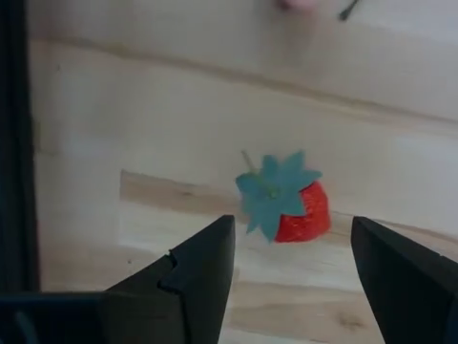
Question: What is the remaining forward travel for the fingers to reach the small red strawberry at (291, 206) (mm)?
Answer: Estimated 41mm.

